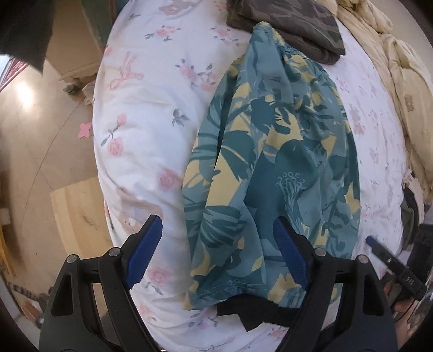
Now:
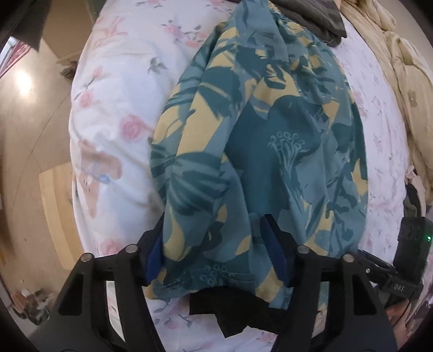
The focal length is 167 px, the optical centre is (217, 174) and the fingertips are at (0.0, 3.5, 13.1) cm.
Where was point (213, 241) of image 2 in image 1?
[234, 262]
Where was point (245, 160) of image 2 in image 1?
[257, 200]
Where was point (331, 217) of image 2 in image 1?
[326, 234]
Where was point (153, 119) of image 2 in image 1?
[181, 169]
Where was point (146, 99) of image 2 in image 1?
[175, 152]
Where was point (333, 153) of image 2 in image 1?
[329, 182]
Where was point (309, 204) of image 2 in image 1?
[307, 226]
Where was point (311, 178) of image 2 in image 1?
[310, 207]
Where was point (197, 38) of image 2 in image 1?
[210, 80]
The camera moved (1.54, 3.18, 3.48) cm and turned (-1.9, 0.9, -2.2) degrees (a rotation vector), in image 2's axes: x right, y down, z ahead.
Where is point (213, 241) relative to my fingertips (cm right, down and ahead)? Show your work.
In image 1: (234, 262)
Lens distortion: too large to triangulate
Estimated depth ≈ 10.2 cm
Right of the camera ≈ -0.2 cm
Down from the camera ≈ 4.3 cm
Offset = (right, down, depth) - fingertips = (-0.2, 4.3, 10.2) - (0.0, 3.5, 13.1) = (-0.2, 0.8, -2.9) cm
Is that point where the fingertips would close? maybe
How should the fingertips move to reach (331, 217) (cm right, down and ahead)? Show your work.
In image 1: (326, 234)
Lens distortion: too large to triangulate
Estimated depth ≈ 14.1 cm
Right of the camera ≈ 12.1 cm
Down from the camera ≈ 4.5 cm
Offset = (right, down, depth) - fingertips = (12.1, 4.5, 14.1) - (0.0, 3.5, 13.1) = (12.1, 1.0, 1.0) cm
Is that point where the fingertips would close? no
